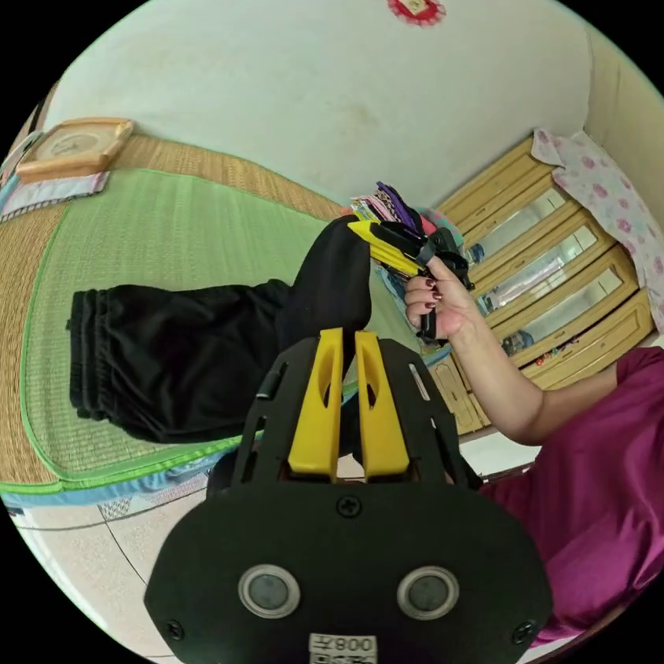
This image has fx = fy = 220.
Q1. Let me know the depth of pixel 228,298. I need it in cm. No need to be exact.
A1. 57 centimetres or so.

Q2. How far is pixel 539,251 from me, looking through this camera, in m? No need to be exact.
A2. Somewhere near 1.73 metres.

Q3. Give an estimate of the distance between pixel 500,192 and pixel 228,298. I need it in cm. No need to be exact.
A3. Approximately 309 centimetres.

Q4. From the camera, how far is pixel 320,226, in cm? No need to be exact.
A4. Depth: 132 centimetres.

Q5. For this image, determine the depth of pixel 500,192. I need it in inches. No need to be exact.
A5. 74 inches.

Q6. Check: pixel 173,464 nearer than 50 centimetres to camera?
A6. Yes

